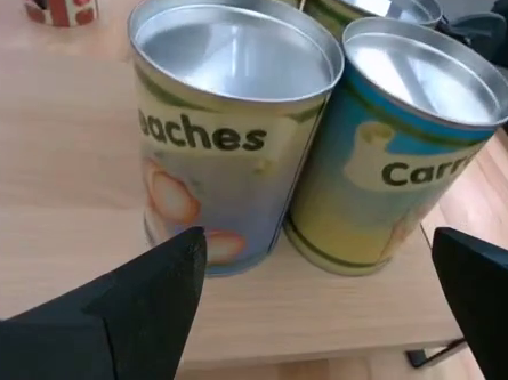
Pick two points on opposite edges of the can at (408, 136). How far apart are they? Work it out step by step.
True span ≈ 11.5 cm
Edge pixels: (367, 273), (440, 34)
Span in pixels = √((440 − 367)² + (273 − 34)²) = 250 px
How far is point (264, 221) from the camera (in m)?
0.14
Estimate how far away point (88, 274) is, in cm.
15.4
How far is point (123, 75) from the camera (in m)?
0.24
